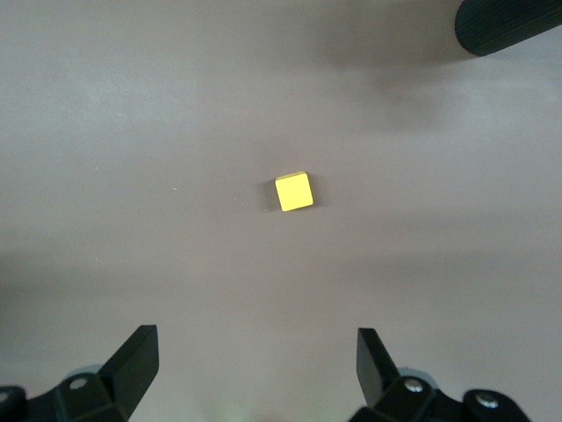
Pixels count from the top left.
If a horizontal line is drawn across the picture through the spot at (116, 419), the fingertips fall above it.
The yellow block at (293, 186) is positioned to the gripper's right.
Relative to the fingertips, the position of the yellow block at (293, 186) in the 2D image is higher.
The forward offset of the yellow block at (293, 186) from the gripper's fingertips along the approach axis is 36 cm.
